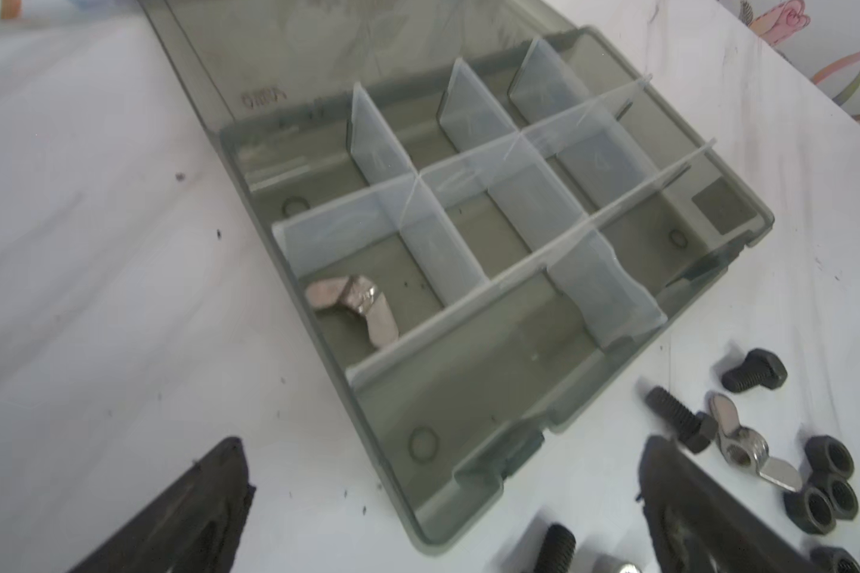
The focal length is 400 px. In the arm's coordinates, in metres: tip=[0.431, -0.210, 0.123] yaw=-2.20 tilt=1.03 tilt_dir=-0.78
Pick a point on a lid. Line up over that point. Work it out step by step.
Lid: pixel (281, 23)
Spot straight below the gripper: (399, 475)
Error right in the image ≈ -0.099 m
Error up in the image ≈ 0.284 m
Image right, in the arm's axes = (cos(yaw), sin(yaw)) = (cos(-2.20), sin(-2.20)) = (-0.589, -0.808)
Image up, in the arm's axes = (-sin(yaw), cos(yaw)) = (0.808, -0.589)
Move = error right × image right + error up × image up = -0.099 × (-0.589, -0.808) + 0.284 × (0.808, -0.589) = (0.288, -0.087) m
Target = tip + move = (0.431, -0.210) + (0.288, -0.087) = (0.719, -0.297) m
Distance to move = √(0.288² + (-0.087)²) = 0.301 m
Lined up before the move (within 0.02 m)? 0.301 ≥ 0.02, so no
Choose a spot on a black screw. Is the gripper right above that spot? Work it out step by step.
Black screw: pixel (763, 371)
Spot straight below the gripper: (399, 475)
Error right in the image ≈ 0.234 m
Error up in the image ≈ 0.054 m
Image right, in the arm's axes = (cos(yaw), sin(yaw)) = (cos(-2.20), sin(-2.20)) = (-0.589, -0.808)
Image up, in the arm's axes = (-sin(yaw), cos(yaw)) = (0.808, -0.589)
Move = error right × image right + error up × image up = 0.234 × (-0.589, -0.808) + 0.054 × (0.808, -0.589) = (-0.094, -0.221) m
Target = tip + move = (0.431, -0.210) + (-0.094, -0.221) = (0.337, -0.431) m
Distance to move = √((-0.094)² + (-0.221)²) = 0.240 m
Lined up (within 0.02 m)? 0.240 ≥ 0.02, so no
